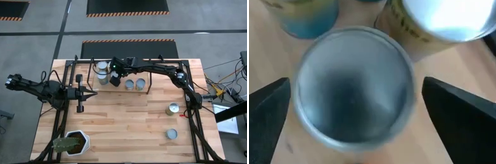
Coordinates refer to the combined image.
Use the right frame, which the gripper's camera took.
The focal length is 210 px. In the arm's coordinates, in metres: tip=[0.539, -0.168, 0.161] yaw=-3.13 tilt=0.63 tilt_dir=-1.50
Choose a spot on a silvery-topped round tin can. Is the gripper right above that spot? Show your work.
Silvery-topped round tin can: at (353, 90)
Spot straight below the gripper: (363, 90)
Gap right in the picture ≈ -0.006 m
Gap up in the picture ≈ 0.001 m
Picture right, in the arm's axes = (cos(yaw), sin(yaw)) = (cos(-3.13), sin(-3.13)) = (-1.000, -0.012)
Picture up, in the arm's axes = (-sin(yaw), cos(yaw)) = (0.012, -1.000)
Move = gap right × picture right + gap up × picture up = -0.006 × (-1.000, -0.012) + 0.001 × (0.012, -1.000) = (0.006, -0.001) m
Goal = tip + move = (0.539, -0.168) + (0.006, -0.001) = (0.545, -0.169) m
Distance to move = √(0.006² + (-0.001)²) = 0.006 m
Lined up (within 0.02 m)? 0.006 < 0.02, so yes
